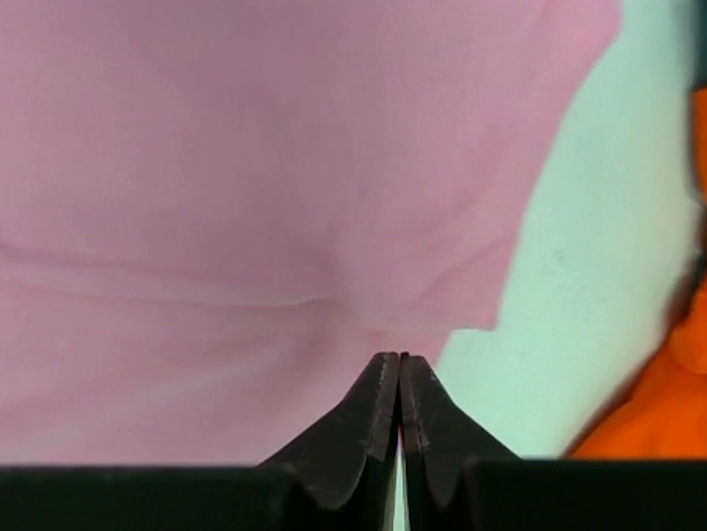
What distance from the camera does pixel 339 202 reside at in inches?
7.90

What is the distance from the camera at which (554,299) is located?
274mm

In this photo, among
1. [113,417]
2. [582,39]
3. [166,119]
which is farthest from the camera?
[582,39]

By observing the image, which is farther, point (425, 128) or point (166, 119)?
point (425, 128)

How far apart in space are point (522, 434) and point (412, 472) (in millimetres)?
251

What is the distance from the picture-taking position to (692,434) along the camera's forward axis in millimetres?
312

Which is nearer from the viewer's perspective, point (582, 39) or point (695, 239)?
point (582, 39)

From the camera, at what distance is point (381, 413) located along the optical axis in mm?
102

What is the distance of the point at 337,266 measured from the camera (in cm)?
21.0

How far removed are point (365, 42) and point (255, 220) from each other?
6.2 centimetres

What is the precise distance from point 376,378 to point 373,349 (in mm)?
113

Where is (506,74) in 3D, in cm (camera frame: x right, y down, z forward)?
(5.3, -6.6, 21.0)

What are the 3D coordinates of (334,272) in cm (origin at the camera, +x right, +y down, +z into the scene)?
(-0.6, 0.2, 21.0)

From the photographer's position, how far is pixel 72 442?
19.4 cm

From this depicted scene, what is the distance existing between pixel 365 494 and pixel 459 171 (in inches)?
6.67

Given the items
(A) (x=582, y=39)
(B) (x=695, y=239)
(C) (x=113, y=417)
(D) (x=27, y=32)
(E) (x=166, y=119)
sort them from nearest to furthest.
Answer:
(D) (x=27, y=32) < (E) (x=166, y=119) < (C) (x=113, y=417) < (A) (x=582, y=39) < (B) (x=695, y=239)

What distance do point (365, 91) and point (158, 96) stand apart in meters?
0.06

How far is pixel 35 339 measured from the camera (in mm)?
174

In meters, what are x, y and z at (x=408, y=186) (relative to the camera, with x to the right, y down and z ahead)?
(0.019, -0.027, 0.210)

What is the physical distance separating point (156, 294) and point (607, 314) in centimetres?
21.7

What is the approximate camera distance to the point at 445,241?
0.23m

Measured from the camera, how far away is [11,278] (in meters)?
0.17
